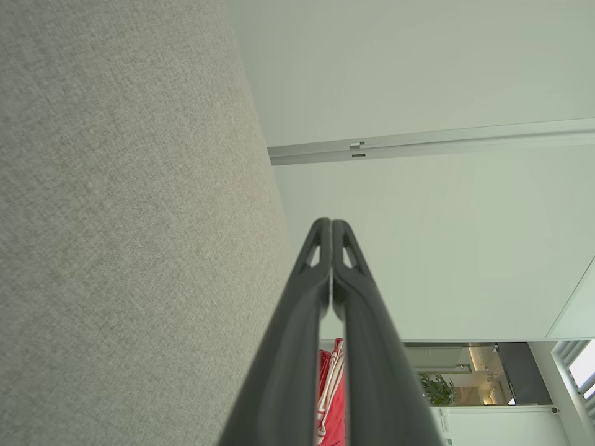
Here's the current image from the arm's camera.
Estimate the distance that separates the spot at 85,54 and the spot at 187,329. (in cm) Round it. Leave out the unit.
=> 17
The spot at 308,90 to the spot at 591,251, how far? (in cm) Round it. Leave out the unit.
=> 93
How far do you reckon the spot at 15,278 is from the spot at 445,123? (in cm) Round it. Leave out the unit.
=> 74
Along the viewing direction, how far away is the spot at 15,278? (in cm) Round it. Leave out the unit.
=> 12
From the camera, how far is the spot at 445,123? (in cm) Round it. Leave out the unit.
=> 66
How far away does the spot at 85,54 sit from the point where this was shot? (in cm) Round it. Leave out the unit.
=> 14
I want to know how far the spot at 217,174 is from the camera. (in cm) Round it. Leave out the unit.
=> 26
